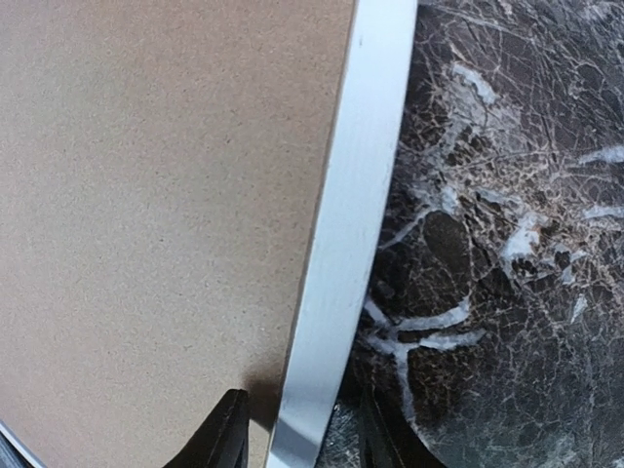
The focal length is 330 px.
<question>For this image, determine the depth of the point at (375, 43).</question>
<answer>3.3 inches.</answer>
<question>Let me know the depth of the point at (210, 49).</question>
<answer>3.7 inches.</answer>
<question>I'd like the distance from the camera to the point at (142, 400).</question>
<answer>4.5 inches.</answer>
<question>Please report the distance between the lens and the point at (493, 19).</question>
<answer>2.9 inches.</answer>
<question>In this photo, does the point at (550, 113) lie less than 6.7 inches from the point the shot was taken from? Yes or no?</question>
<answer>Yes.</answer>
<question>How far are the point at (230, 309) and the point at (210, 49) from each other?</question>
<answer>3.3 inches.</answer>
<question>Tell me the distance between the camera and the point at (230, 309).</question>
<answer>4.0 inches.</answer>
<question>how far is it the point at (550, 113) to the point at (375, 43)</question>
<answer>2.2 inches.</answer>
